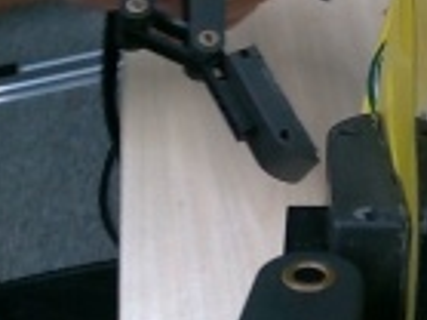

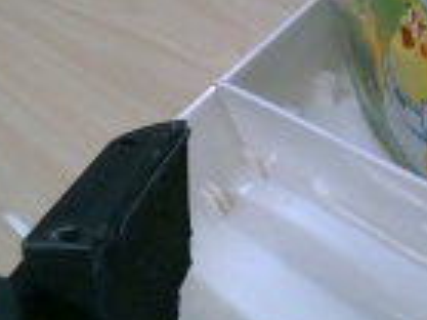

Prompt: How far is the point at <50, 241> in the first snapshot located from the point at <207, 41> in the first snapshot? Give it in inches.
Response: 38.1 inches

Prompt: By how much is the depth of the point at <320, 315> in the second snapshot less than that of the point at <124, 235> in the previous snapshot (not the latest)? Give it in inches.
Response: 3.1 inches

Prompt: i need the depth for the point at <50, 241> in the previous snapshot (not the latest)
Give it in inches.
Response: 44.2 inches

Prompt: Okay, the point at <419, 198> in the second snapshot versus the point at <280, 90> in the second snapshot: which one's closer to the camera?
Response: The point at <419, 198> in the second snapshot

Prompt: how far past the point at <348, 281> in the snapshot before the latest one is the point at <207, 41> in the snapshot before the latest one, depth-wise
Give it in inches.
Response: 5.3 inches

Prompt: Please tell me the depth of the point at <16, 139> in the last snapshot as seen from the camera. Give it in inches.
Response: 14.5 inches

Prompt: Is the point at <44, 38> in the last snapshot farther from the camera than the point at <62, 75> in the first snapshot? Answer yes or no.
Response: No

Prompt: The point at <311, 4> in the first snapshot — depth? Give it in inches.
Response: 14.7 inches

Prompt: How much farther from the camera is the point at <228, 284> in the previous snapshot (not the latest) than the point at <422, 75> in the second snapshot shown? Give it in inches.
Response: 4.5 inches

